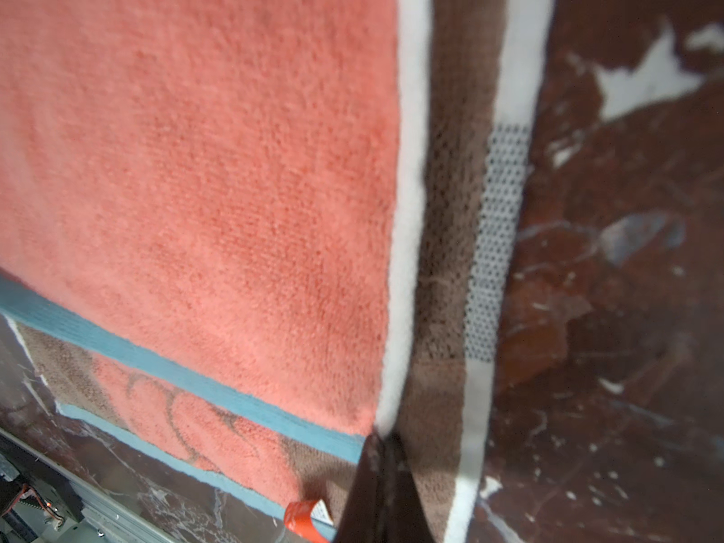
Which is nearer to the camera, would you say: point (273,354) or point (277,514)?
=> point (273,354)
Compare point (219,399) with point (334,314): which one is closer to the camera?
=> point (334,314)
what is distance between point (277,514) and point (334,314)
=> 0.133 m
